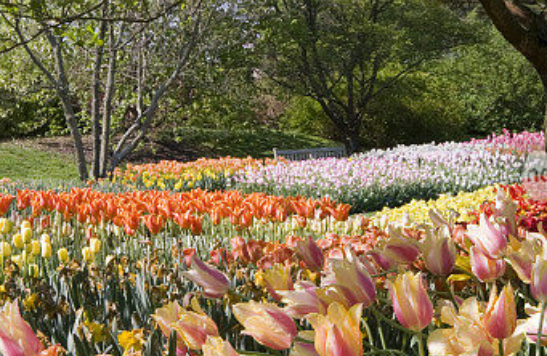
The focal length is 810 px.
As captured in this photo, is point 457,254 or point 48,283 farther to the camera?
point 48,283

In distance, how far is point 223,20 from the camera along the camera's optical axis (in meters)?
14.5

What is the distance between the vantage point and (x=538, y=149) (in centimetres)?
1490

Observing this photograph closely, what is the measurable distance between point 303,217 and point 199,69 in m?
10.5

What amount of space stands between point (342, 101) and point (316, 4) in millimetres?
2600

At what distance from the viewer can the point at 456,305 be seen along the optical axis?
6.48ft

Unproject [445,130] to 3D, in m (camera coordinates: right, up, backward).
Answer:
(5.18, 1.43, -24.88)

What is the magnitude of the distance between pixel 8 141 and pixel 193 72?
7.84 meters

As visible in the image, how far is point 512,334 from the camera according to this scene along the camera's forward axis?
1.30 m

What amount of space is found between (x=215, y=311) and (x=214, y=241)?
2.04 m

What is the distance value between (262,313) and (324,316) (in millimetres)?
103

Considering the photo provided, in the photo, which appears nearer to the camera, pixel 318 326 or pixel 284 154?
pixel 318 326

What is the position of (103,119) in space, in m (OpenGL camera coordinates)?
(-2.50, 0.86, -11.82)

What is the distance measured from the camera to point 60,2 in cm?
406

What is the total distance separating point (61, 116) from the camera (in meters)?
21.5

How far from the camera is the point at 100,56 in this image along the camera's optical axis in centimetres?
1179

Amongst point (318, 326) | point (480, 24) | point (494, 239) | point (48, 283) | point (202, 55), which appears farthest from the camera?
point (480, 24)

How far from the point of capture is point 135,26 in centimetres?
1194

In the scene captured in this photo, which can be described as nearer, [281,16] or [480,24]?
[281,16]

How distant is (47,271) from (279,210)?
1.99 meters

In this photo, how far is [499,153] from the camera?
47.4 ft

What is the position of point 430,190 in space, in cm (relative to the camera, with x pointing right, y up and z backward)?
(206, -16, -1079)

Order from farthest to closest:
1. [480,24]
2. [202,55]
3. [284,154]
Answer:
[480,24], [284,154], [202,55]
